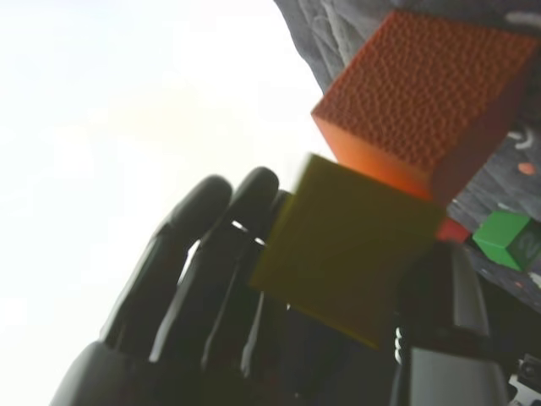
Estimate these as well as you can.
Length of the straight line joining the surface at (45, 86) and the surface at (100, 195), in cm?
The distance is about 12.0 cm.

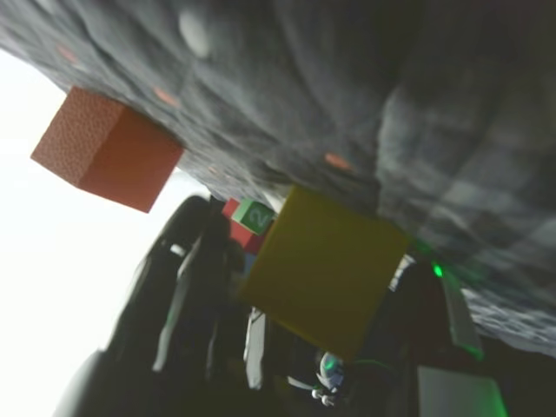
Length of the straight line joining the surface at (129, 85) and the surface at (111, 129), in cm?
The distance is about 6.0 cm.

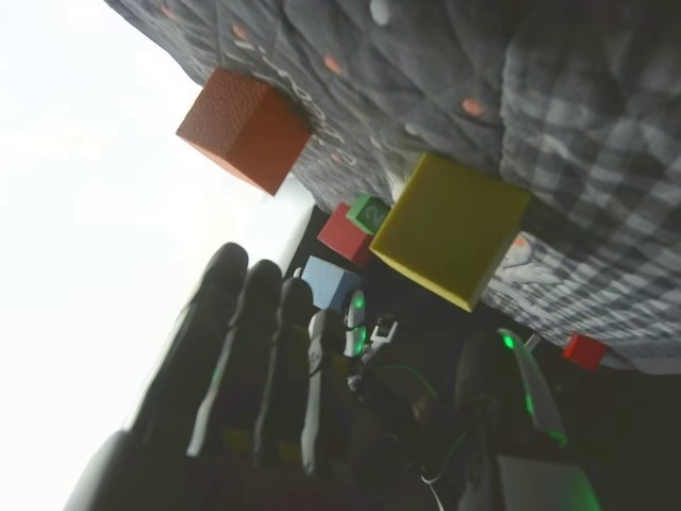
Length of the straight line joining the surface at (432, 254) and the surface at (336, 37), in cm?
The distance is about 8.5 cm.

